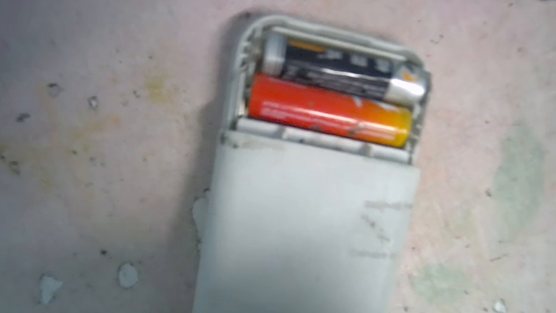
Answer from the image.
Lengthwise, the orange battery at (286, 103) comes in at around 4.2 centimetres.
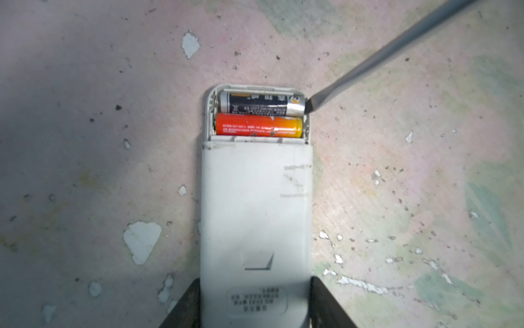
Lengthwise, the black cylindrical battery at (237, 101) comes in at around 4.6 centimetres.
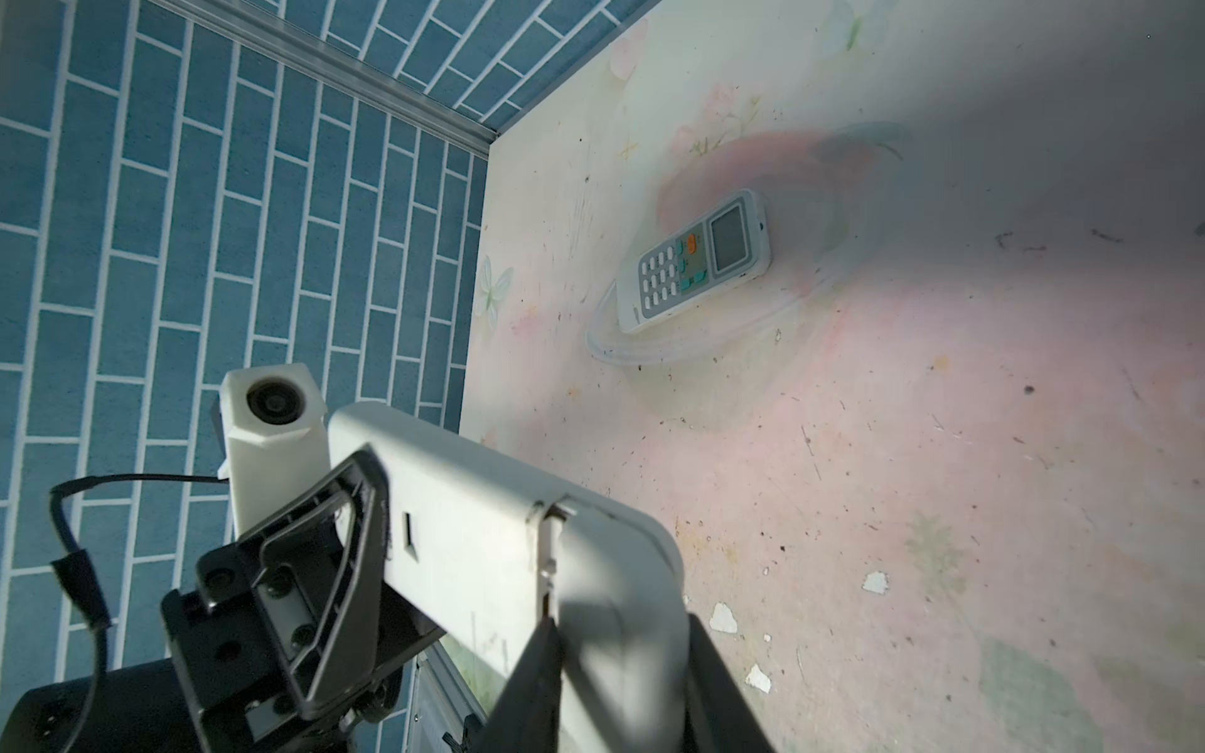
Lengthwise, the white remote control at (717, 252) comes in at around 13.2 centimetres.
